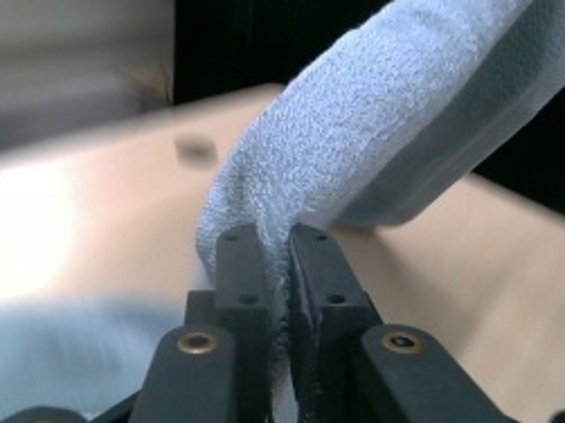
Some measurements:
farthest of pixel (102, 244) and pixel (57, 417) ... Pixel (102, 244)
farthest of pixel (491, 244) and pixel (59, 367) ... Pixel (491, 244)
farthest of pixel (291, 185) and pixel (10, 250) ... Pixel (10, 250)
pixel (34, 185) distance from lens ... 494 mm
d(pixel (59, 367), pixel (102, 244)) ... 149 mm
